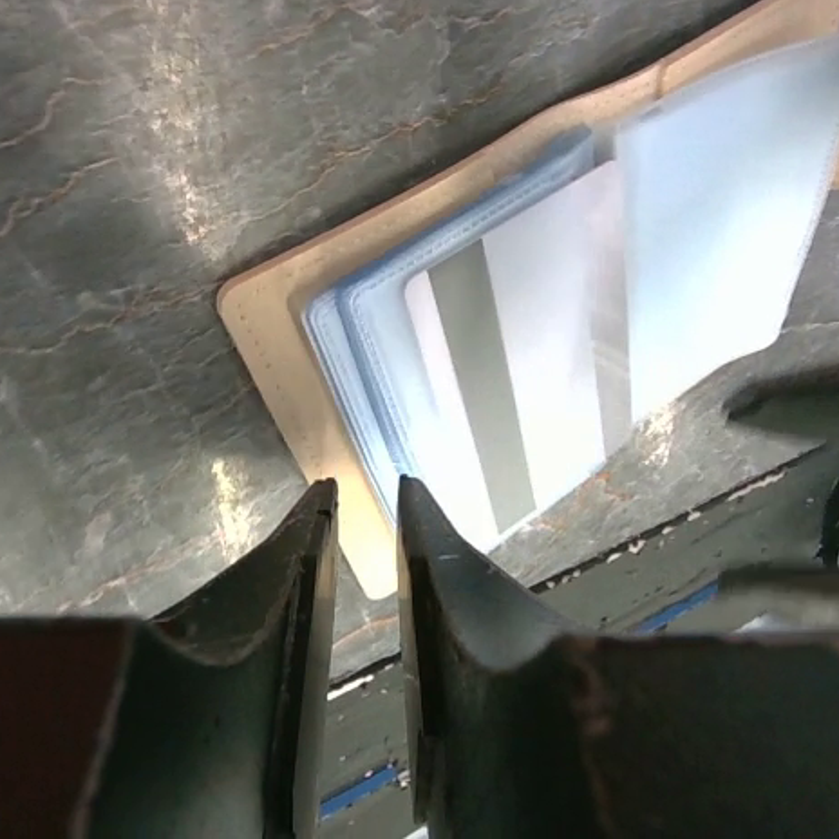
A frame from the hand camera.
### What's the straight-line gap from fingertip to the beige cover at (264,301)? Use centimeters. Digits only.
4.7

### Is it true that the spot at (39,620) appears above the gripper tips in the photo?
no

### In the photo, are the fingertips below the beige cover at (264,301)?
yes

